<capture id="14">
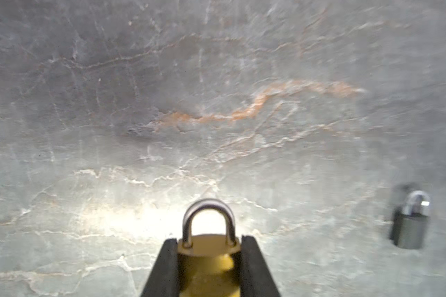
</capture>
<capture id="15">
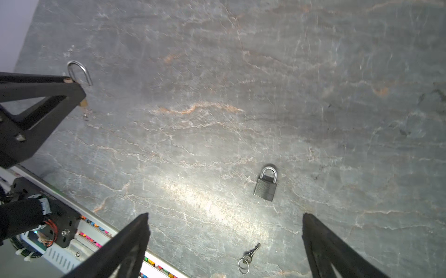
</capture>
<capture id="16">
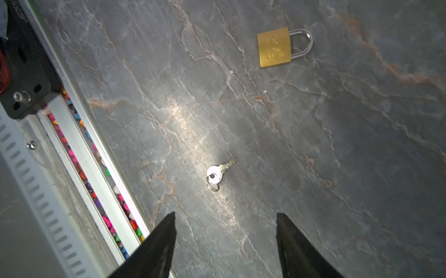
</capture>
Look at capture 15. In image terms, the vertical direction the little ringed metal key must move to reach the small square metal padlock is up.
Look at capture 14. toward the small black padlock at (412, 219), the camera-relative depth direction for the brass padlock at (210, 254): farther
